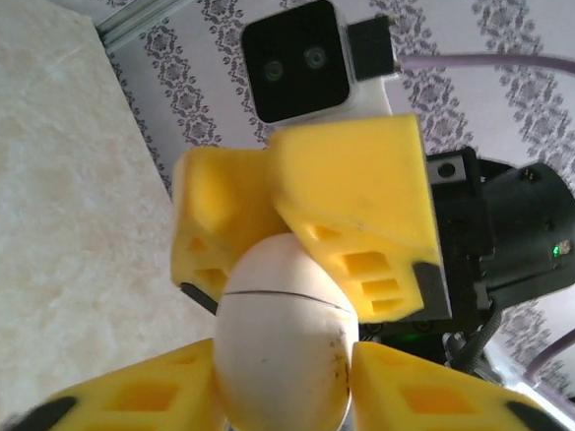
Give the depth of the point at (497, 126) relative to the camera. I'd say 61.3 cm.
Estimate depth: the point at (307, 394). Close to 7.7 cm.
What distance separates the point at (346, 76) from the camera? Approximately 15.4 cm.
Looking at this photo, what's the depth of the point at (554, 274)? I'd say 20.2 cm.
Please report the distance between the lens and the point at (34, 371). The camera is 36.6 cm from the point at (34, 371).
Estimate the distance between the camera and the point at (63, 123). The depth is 52.3 cm.
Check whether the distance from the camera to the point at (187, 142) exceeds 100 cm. no
